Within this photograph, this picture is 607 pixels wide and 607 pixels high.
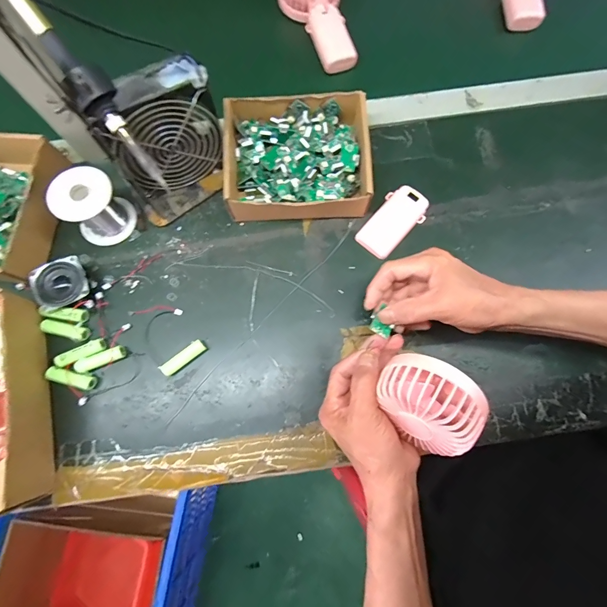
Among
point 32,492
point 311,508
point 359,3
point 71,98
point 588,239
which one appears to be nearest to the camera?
point 71,98

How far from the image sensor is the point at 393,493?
0.904 feet

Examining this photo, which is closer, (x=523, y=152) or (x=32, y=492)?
(x=32, y=492)

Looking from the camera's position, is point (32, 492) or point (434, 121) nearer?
point (32, 492)

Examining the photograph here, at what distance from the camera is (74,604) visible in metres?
0.831

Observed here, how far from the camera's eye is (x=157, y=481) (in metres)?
0.351

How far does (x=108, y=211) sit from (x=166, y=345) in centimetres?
17.2

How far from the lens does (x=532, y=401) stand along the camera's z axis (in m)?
0.367

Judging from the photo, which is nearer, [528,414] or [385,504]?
[385,504]

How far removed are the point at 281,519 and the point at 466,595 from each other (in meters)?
0.691

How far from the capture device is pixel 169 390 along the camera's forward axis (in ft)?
1.222

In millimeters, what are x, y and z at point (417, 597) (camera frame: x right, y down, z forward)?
(92, 238, 277)

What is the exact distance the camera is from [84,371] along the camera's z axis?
0.370 m

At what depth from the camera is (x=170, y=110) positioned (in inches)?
13.14

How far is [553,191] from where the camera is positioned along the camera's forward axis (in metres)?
0.426

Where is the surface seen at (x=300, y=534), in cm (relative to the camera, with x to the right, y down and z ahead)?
(-0.9, 63.0, 93.4)

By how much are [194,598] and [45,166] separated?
1.010 meters

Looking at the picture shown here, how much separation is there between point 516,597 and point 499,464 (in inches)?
4.95

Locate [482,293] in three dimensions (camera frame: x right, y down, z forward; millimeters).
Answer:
(155, -8, 296)

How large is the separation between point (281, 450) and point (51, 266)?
322 mm

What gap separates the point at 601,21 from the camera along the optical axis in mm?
776

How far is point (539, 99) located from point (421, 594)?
0.577m

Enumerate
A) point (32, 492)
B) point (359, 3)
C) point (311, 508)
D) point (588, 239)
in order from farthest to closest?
point (311, 508)
point (359, 3)
point (588, 239)
point (32, 492)
